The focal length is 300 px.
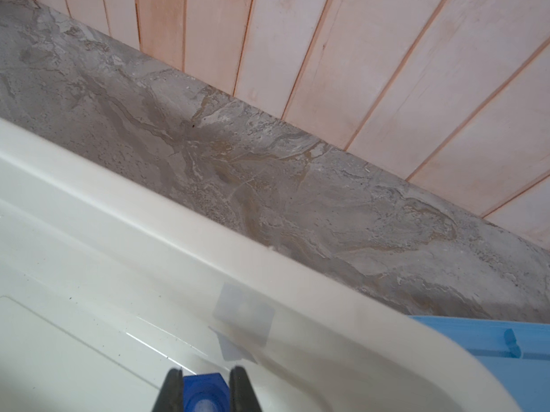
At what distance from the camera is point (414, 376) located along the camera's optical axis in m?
0.088

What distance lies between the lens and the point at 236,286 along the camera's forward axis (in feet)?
0.294

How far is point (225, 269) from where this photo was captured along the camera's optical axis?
0.284ft

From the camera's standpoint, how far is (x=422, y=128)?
1.040 feet

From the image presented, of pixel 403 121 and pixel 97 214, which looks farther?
pixel 403 121

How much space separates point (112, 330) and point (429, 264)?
0.286 metres

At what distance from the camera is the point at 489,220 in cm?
36.1

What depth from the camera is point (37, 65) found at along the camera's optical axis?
1.027 feet

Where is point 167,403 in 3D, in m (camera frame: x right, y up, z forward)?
(-0.025, -0.044, 0.066)

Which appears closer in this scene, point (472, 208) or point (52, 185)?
point (52, 185)

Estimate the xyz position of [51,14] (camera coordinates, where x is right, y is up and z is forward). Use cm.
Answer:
(-30.7, 25.0, 35.9)

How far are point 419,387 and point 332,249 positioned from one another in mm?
208

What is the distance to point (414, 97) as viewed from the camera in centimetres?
30.0

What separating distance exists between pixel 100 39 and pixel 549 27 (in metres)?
0.429

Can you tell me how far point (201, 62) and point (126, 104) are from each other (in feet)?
0.327

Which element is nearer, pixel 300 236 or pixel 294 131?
pixel 300 236

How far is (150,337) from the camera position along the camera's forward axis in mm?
213
